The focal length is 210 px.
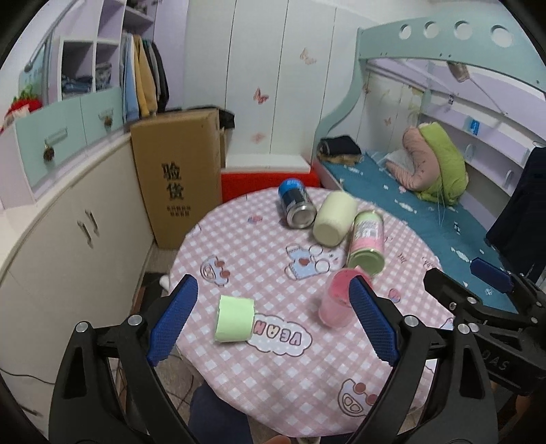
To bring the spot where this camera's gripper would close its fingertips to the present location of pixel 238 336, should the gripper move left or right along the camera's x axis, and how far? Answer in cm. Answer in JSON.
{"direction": "left", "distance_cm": 4.1}

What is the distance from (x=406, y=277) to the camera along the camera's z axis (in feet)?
1.126

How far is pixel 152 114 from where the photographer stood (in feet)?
3.446

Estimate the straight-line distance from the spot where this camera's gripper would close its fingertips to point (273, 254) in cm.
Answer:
25.5

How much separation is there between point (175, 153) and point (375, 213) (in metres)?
0.928

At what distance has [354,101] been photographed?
59.12 inches

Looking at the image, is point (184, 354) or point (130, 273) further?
point (130, 273)

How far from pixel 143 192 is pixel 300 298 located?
1.099 m

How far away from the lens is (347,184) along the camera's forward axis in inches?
50.94

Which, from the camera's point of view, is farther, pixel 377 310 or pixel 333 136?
pixel 333 136

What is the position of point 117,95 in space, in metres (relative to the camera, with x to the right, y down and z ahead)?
(-0.827, -0.663, 0.733)

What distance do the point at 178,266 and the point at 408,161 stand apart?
1.710m

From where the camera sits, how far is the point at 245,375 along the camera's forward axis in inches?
8.04

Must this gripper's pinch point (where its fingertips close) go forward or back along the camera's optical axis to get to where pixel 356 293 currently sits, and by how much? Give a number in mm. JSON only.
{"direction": "back", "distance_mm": 28}

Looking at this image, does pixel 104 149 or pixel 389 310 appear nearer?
pixel 389 310

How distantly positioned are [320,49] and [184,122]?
126.3 cm

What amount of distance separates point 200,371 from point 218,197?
1.078 m

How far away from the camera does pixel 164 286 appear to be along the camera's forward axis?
1.036m

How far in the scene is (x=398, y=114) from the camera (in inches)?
62.92

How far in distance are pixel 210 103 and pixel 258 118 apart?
0.406m

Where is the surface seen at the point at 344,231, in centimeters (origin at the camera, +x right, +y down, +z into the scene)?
(13.2, 2.2, 37.5)

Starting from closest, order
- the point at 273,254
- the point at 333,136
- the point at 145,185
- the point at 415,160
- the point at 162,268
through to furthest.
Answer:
the point at 273,254
the point at 145,185
the point at 162,268
the point at 415,160
the point at 333,136

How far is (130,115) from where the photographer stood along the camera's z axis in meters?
0.856

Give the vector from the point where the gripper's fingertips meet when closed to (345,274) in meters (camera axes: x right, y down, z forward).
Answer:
(0.102, 0.042, 0.146)

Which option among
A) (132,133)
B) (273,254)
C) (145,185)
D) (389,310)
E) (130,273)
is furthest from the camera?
(145,185)

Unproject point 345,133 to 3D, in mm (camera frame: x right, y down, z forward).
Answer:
(657, -776, 1704)

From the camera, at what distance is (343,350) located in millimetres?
236
